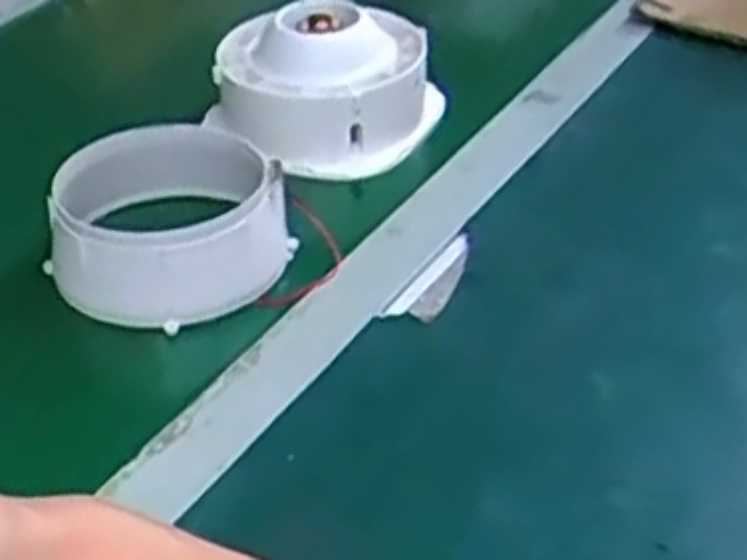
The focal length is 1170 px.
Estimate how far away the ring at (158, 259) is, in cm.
62.6
